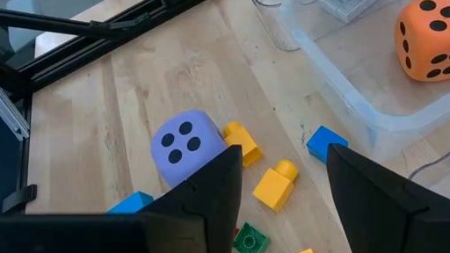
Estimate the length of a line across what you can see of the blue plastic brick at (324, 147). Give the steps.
Physical span ≈ 3.6 cm
Opposite edges: (317, 158), (334, 133)
Apparent span = √((334 − 317)² + (158 − 133)²) = 30 px
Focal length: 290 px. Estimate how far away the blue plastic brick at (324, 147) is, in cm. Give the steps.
Depth = focal length × physical span ÷ apparent span = 290 × 3.6 ÷ 30 = 34.8 cm
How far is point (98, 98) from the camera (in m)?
0.523
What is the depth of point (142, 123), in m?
0.465
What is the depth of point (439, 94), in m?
0.357
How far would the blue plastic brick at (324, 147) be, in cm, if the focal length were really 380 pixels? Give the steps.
Depth = focal length × physical span ÷ apparent span = 380 × 3.6 ÷ 30 = 45.6 cm
